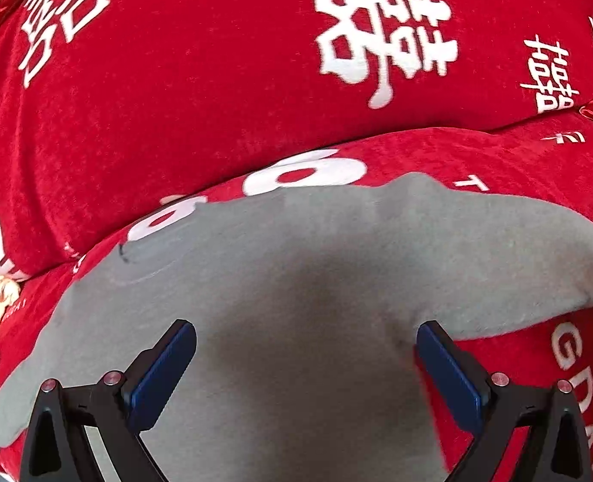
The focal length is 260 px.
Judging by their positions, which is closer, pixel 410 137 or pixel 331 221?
pixel 331 221

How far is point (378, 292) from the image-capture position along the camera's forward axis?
0.530 feet

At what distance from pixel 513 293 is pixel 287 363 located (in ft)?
0.53

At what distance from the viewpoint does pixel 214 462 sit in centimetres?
12.1

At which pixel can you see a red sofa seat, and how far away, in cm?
(517, 159), 23.8 cm

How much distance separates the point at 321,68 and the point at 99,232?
399 millimetres

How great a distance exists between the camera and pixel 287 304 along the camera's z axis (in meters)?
0.17

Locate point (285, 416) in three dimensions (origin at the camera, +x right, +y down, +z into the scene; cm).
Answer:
(-0.8, 10.4, 13.2)

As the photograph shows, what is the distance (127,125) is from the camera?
0.24 metres

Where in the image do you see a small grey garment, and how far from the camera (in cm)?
[302, 261], 19.6 cm

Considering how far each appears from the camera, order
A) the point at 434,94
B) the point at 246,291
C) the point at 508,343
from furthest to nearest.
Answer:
the point at 434,94 → the point at 246,291 → the point at 508,343

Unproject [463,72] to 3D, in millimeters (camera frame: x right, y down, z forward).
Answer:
(210, -217, 236)

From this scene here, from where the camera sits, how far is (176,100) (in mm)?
234

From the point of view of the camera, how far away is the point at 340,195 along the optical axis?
0.24 m

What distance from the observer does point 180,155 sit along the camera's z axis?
28.2 centimetres

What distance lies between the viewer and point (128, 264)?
276 mm

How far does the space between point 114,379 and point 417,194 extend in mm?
226

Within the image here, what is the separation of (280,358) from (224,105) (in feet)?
0.81
